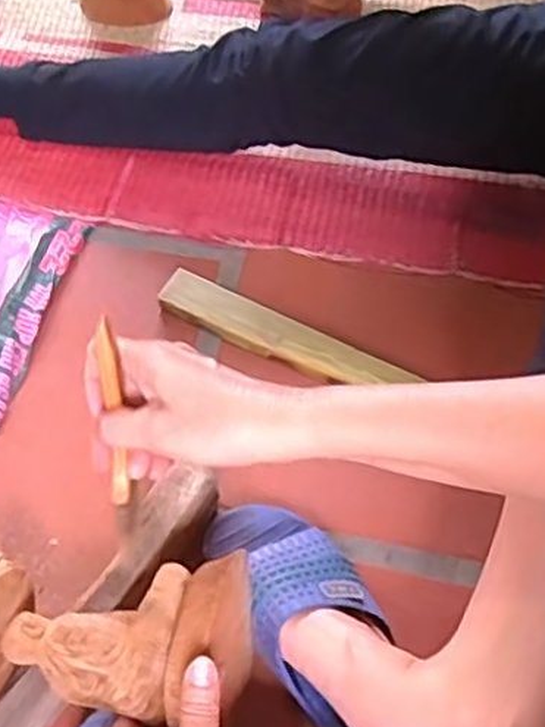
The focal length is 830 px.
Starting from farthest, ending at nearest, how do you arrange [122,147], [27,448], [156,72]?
[122,147]
[156,72]
[27,448]

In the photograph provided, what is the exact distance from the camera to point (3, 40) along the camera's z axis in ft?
3.132

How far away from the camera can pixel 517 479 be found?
1.354 ft

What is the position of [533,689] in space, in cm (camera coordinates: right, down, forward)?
(13.5, 16.9, 46.6)

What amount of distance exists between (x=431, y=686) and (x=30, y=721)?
0.817ft

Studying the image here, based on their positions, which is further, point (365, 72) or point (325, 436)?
point (365, 72)

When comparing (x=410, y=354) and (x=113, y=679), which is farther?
(x=410, y=354)

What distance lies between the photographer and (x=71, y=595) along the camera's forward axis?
604 millimetres

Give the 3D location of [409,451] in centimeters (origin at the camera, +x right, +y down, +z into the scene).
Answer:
(6.6, 4.2, 42.2)

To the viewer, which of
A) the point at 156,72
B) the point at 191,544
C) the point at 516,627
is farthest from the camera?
the point at 156,72

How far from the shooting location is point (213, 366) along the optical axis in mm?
454

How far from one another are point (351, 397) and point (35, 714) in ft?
0.979

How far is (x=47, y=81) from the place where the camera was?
78.0cm

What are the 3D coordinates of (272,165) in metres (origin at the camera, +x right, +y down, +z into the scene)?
(0.000, -0.200, 0.828)

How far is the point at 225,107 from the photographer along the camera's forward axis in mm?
748

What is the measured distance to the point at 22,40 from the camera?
0.951 meters

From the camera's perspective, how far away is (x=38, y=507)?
64.2cm

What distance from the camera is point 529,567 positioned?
47.2cm

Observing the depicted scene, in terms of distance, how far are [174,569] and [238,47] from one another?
47.1 cm

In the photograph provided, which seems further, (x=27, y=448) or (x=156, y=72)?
(x=156, y=72)

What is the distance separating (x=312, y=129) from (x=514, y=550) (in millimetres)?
426

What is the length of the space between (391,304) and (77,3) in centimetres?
57.0

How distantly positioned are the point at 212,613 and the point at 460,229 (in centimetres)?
44.1
